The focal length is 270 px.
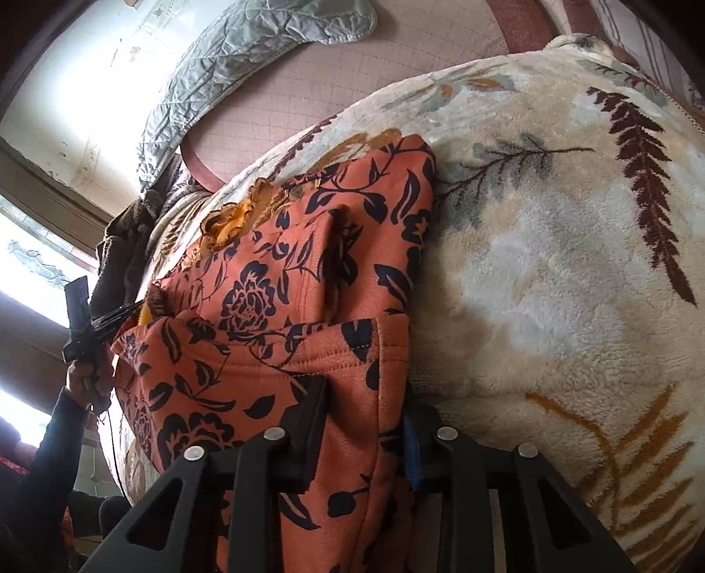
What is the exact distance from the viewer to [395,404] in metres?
0.10

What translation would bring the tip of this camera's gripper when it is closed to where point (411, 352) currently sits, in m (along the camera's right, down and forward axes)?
(0.026, -0.015, 0.002)

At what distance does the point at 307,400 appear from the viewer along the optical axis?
0.317ft

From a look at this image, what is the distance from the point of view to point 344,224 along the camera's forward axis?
0.548 ft

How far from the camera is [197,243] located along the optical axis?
1.167 ft

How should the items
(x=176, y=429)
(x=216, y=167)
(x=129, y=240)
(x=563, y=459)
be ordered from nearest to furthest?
(x=563, y=459) < (x=176, y=429) < (x=216, y=167) < (x=129, y=240)

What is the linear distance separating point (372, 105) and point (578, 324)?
34.0 centimetres

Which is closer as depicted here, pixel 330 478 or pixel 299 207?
pixel 330 478

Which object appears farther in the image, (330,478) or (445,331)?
(445,331)

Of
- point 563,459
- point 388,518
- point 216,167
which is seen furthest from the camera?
point 216,167

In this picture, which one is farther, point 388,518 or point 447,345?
point 447,345

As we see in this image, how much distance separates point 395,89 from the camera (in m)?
0.28

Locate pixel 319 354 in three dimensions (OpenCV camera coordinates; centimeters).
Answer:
(-1.7, 2.1, 12.5)

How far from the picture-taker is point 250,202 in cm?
28.8

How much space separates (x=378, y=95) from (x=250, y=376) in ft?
1.23

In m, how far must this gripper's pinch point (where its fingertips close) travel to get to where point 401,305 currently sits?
0.04

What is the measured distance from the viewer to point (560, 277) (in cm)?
9.3

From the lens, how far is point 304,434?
78 mm

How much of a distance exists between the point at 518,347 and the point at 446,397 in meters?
0.04

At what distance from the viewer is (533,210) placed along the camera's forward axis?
0.12 m

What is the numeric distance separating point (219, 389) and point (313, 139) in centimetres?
32.7

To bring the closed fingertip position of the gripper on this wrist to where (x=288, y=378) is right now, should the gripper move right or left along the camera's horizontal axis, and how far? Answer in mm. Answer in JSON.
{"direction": "left", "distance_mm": 38}

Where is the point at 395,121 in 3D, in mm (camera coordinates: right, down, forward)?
(40, -192, 227)

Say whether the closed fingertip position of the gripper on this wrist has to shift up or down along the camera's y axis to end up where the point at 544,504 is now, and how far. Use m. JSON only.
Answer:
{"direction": "down", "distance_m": 0.017}

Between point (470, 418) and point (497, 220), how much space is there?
0.10 meters

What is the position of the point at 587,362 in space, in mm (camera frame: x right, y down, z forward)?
(85, 20, 71)

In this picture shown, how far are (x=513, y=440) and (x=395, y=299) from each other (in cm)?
8.5
